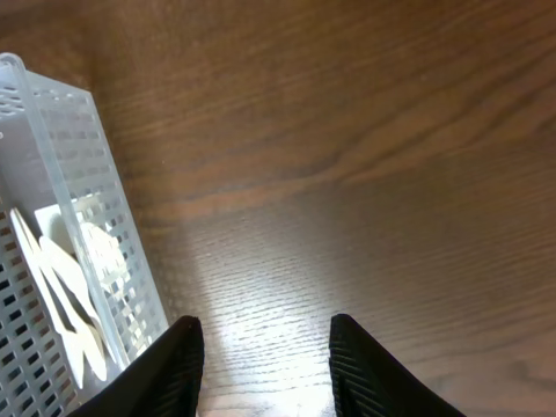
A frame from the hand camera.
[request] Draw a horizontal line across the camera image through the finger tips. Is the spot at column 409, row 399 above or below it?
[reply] Below.
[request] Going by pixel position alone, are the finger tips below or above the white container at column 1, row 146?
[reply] Below.
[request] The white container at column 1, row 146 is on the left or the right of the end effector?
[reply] Left.
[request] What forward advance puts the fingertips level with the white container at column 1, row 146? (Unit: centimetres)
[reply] 23.5 centimetres.
